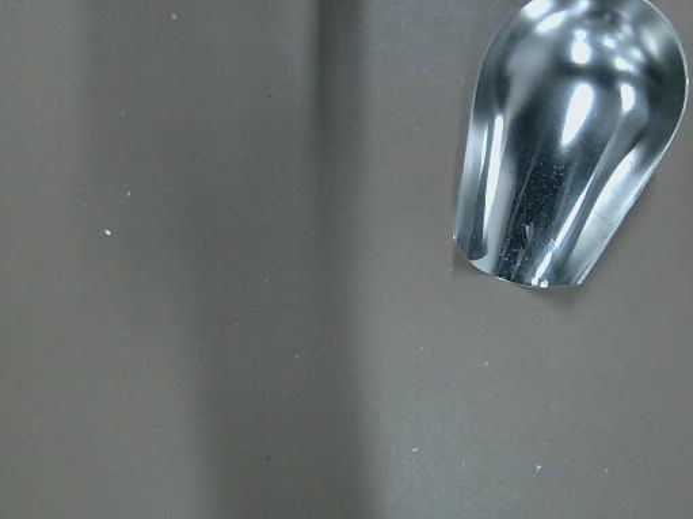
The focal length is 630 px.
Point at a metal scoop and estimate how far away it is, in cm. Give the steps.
Location: (579, 100)
Endpoints: (478, 78), (673, 134)
Size in pixels = sqrt((673 - 478)^2 + (134 - 78)^2) = 203 px
Actual size: about 9.9 cm
Depth = focal length * actual size / size in pixels = 630 * 9.9 / 203 = 30.7 cm
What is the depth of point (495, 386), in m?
0.336
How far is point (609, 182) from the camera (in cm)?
31.0
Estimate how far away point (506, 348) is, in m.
0.335
